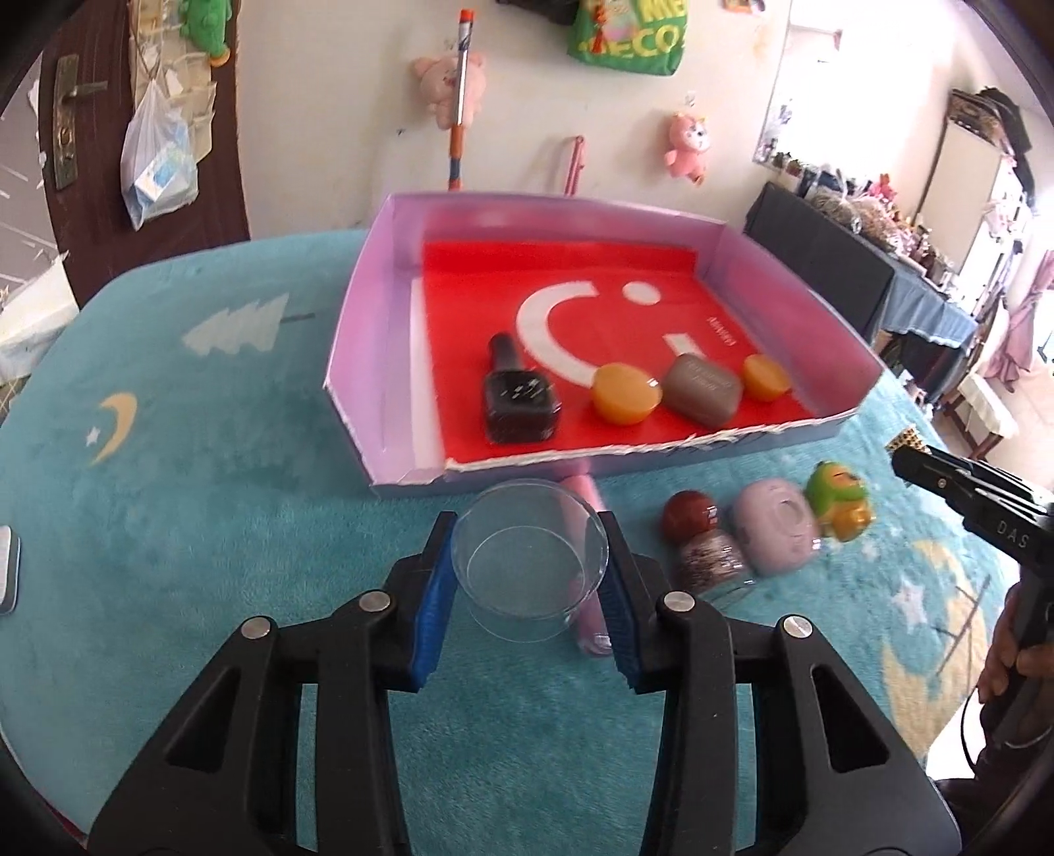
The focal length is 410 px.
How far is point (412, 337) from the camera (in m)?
0.247
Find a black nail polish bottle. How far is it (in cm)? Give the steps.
Pixel: (518, 394)
Opposite edges: (483, 388), (552, 388)
Size in pixels = 552 - 483 = 69 px
True size ≈ 3.3 cm
Depth = focal length · true size / size in pixels = 410 · 3.3 / 69 = 19.6 cm
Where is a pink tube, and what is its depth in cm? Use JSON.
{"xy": [590, 619], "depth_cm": 12.9}
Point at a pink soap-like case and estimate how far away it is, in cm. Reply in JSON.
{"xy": [778, 534], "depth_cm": 15.2}
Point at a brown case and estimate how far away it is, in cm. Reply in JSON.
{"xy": [702, 389], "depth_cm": 21.9}
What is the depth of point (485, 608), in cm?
8.5
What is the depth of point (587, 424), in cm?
21.2
